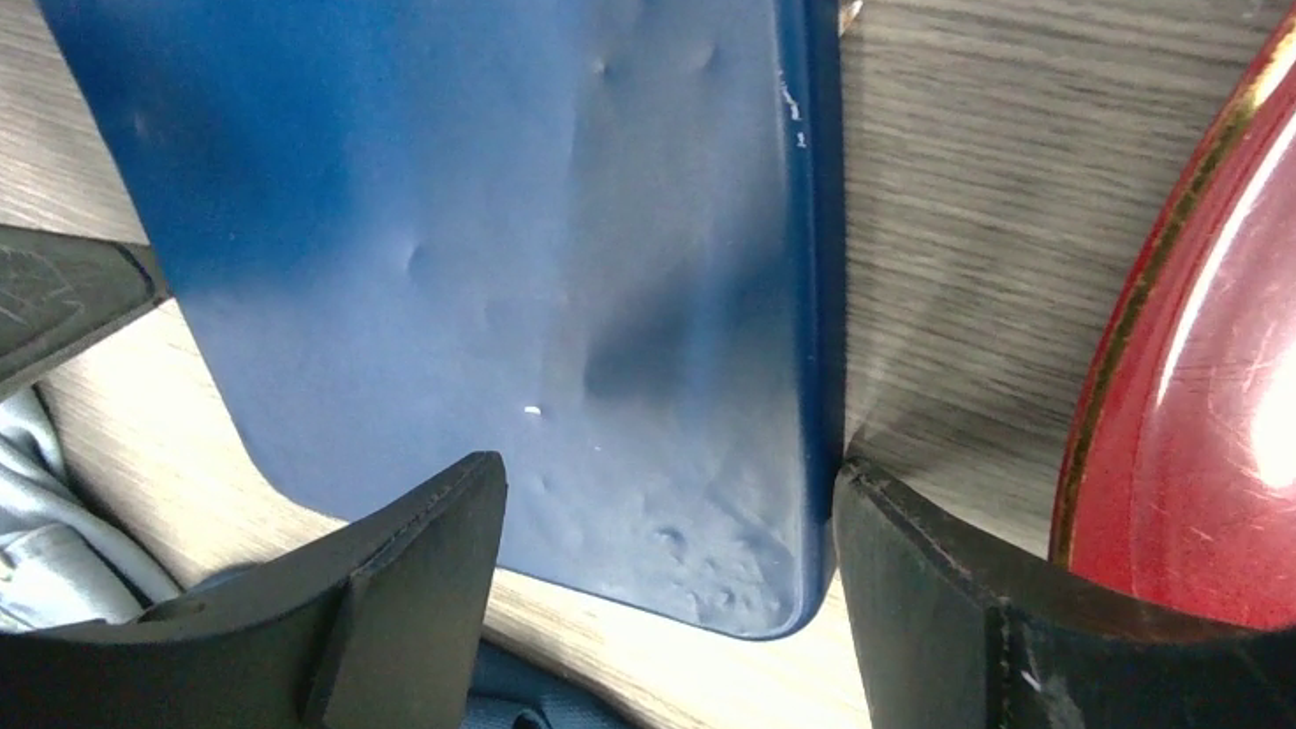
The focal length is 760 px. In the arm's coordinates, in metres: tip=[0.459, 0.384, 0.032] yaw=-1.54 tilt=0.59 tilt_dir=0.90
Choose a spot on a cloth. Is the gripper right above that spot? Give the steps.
Cloth: at (46, 567)
Spot straight below the gripper: (676, 449)
Offset right in the image ≈ -0.288 m
Offset up in the image ≈ -0.140 m
Image right, in the arm's axes = (cos(yaw), sin(yaw)) = (cos(-1.54), sin(-1.54)) = (0.031, -1.000)
Image up, in the arm's axes = (-sin(yaw), cos(yaw)) = (1.000, 0.031)
Move = offset right × image right + offset up × image up = -0.288 × (0.031, -1.000) + (-0.140) × (1.000, 0.031) = (-0.149, 0.284) m
Target = tip + move = (0.459, 0.384) + (-0.149, 0.284) = (0.310, 0.668) m
Distance to move = √((-0.149)² + 0.284²) = 0.321 m
Lined up (within 0.02 m)? 0.321 ≥ 0.02, so no
